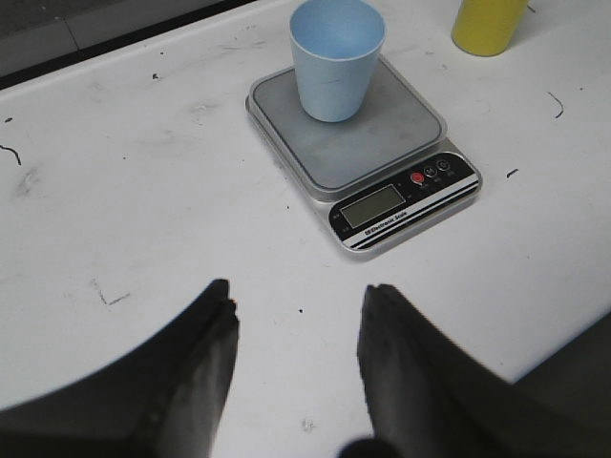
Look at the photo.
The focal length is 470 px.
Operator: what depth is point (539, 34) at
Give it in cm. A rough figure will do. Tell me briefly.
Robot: The distance from the camera to point (539, 34) is 55 cm.
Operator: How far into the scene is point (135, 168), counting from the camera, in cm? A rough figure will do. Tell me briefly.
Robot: In camera coordinates, point (135, 168) has a depth of 44 cm.
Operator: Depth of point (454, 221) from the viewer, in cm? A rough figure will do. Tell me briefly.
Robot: Point (454, 221) is at a depth of 41 cm.
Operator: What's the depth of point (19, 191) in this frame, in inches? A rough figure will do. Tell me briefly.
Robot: The camera is separated from point (19, 191) by 17 in.
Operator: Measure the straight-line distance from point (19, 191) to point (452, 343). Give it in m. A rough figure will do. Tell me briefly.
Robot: The distance separating point (19, 191) and point (452, 343) is roughly 0.44 m.
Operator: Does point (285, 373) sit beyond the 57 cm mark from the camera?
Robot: No.
